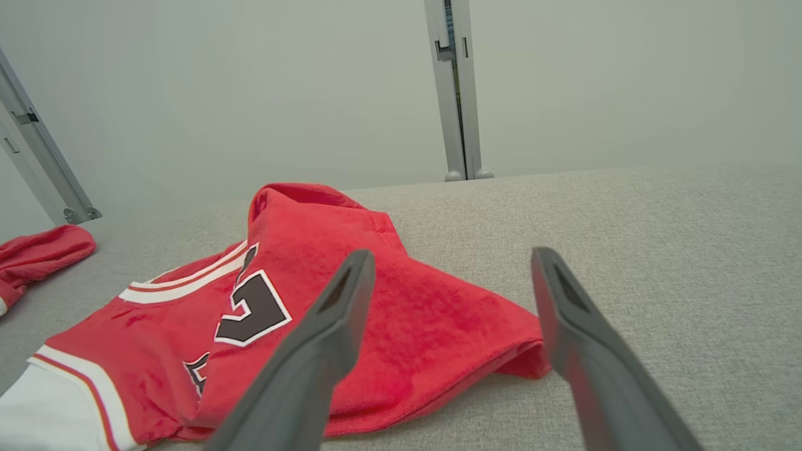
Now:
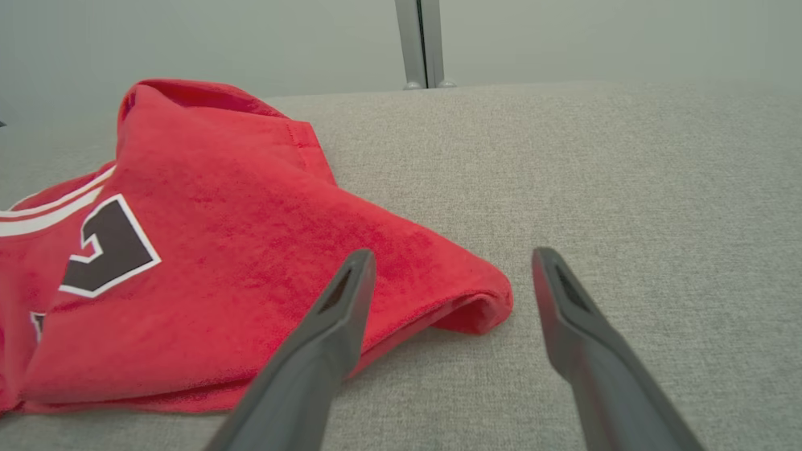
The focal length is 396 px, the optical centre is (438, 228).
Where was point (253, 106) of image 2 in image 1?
[342, 201]
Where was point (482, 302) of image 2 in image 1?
[539, 348]
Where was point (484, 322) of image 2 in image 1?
[541, 367]
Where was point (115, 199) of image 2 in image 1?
[258, 273]
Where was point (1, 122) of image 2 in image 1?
[95, 209]
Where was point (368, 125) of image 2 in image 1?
[428, 212]
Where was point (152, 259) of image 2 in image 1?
[285, 318]
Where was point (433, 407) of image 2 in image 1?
[505, 435]
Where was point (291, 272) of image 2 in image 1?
[389, 327]
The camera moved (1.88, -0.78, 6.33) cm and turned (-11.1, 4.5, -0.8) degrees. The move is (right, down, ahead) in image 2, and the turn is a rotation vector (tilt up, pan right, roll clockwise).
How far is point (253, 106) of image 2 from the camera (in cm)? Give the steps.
Same point in image 1: (342, 201)
Lens distortion: small
Corrected for the turn = (342, 201) rotated by (11.1, -4.5, 0.8) degrees = (305, 119)
Shift in x = 305 - 253 = 52 px
Pixels from centre = 305 - 438 = -133 px
Depth = (focal length · move right - pixels from centre · move ahead) / shift = (396 · 1.88 - (-133) · 6.33) / 52 = (744.48 - (-841.89)) / 52 = 1586.37 / 52 = 30.5 cm
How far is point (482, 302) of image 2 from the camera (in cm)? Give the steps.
Same point in image 1: (539, 348)
Lens distortion: small
Corrected for the turn = (539, 348) rotated by (11.1, -4.5, 0.8) degrees = (502, 268)
Shift in y = 268 - 302 = -34 px
Pixels from centre = 268 - 228 = 40 px
Depth = (focal length · move down - pixels from centre · move ahead) / shift = (396 · (-0.78) - 40 · 6.33) / (-34) = (-308.88 - 253.2) / (-34) = -562.08 / (-34) = 16.5 cm
